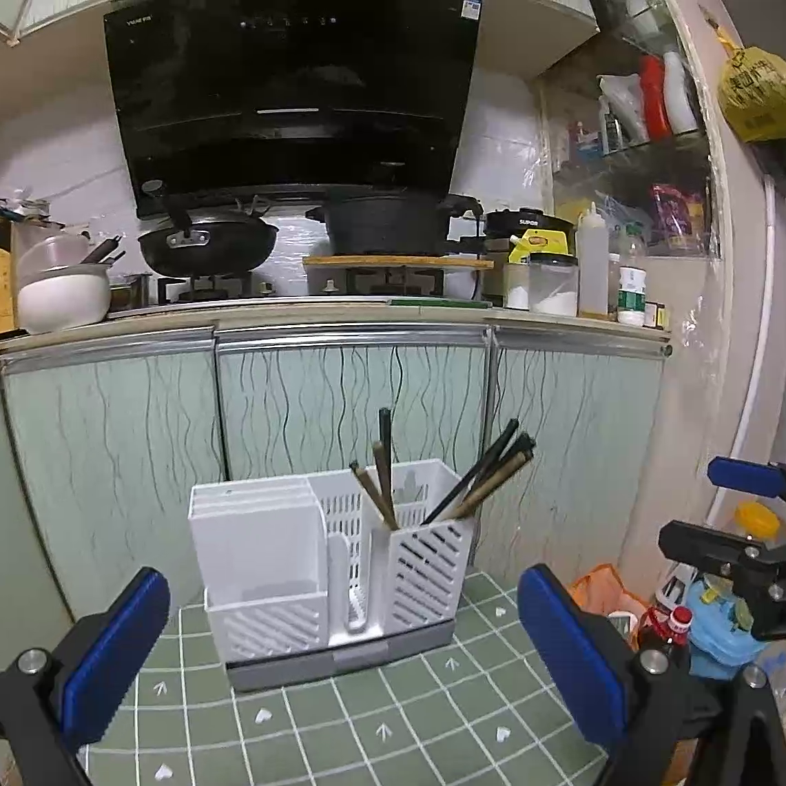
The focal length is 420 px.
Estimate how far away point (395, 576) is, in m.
0.355
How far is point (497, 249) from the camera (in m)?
0.892
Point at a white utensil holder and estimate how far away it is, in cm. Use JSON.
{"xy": [300, 560], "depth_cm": 34.1}
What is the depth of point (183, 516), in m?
0.738
